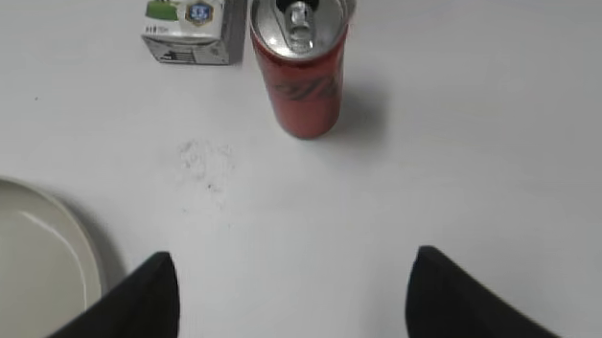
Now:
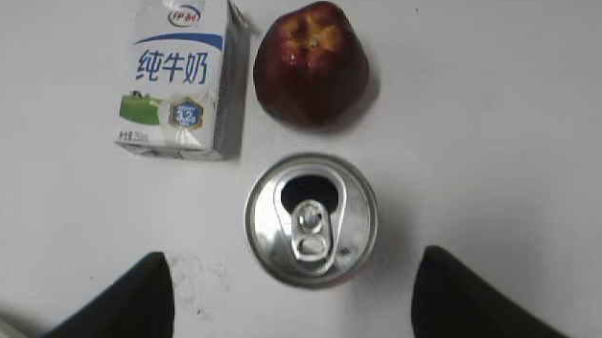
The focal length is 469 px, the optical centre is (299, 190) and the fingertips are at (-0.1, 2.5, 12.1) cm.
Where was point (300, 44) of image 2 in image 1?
out of view
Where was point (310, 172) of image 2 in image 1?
out of view
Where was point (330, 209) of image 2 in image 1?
[313, 7]
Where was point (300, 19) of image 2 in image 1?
out of view
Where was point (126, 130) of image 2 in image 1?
[151, 26]
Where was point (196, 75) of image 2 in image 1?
out of view
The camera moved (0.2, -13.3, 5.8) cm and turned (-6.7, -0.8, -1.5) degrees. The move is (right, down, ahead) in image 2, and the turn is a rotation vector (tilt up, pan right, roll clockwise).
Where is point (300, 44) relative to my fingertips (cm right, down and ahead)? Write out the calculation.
In image 1: out of view, so can't triangulate
Depth by eye ≈ 25.0 cm
Right of the camera = (x - centre x) × depth / focal length = (300 - 299) × 25.0 / 469 = 0.1 cm
Down from the camera = (y - centre y) × depth / focal length = (44 - 190) × 25.0 / 469 = -7.8 cm
From the fingertips = (right, down, depth) - fingertips = (0.1, -7.8, 25.0) - (-0.1, 2.5, 12.1) = (0.2, -10.3, 12.9) cm
Between the fingers? no
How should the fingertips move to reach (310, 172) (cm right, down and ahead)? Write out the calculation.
In image 1: out of view, so can't triangulate
Depth by eye ≈ 18.4 cm
Right of the camera = (x - centre x) × depth / focal length = (310 - 299) × 18.4 / 469 = 0.4 cm
Down from the camera = (y - centre y) × depth / focal length = (172 - 190) × 18.4 / 469 = -0.7 cm
From the fingertips = (right, down, depth) - fingertips = (0.4, -0.7, 18.4) - (-0.1, 2.5, 12.1) = (0.5, -3.2, 6.3) cm
Between the fingers? no
